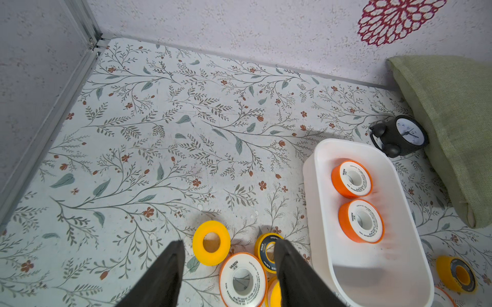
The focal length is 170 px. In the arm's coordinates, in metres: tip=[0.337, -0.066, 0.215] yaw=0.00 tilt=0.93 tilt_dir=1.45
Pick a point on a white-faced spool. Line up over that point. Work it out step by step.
White-faced spool: pixel (243, 278)
Where the gripper would land: (214, 244)
Offset right in the picture ≈ 0.047 m
Offset up in the picture ≈ -0.045 m
Picture right, in the arm's axes = (cos(yaw), sin(yaw)) = (cos(0.00), sin(0.00)) = (1.000, 0.000)
Picture up, in the arm's axes = (-sin(yaw), cos(yaw)) = (0.000, 1.000)
Move = offset right × picture right + offset up × picture up = 0.047 × (1.000, 0.000) + (-0.045) × (0.000, 1.000) = (0.047, -0.045) m
New position = tip + move = (0.337, -0.066) + (0.047, -0.045) = (0.384, -0.111) m
Distance to move = √(0.047² + (-0.045)²) = 0.065 m
Lined up before the move (within 0.02 m)? 0.065 ≥ 0.02, so no
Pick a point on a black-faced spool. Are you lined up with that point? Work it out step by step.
Black-faced spool: pixel (266, 246)
Where the gripper would land: (214, 244)
Offset right in the picture ≈ 0.083 m
Offset up in the picture ≈ -0.002 m
Picture right, in the arm's axes = (cos(yaw), sin(yaw)) = (cos(0.00), sin(0.00)) = (1.000, 0.000)
Picture up, in the arm's axes = (-sin(yaw), cos(yaw)) = (0.000, 1.000)
Move = offset right × picture right + offset up × picture up = 0.083 × (1.000, 0.000) + (-0.002) × (0.000, 1.000) = (0.083, -0.002) m
New position = tip + move = (0.337, -0.066) + (0.083, -0.002) = (0.420, -0.068) m
Distance to move = √(0.083² + (-0.002)²) = 0.083 m
Lined up (within 0.02 m)? 0.083 ≥ 0.02, so no
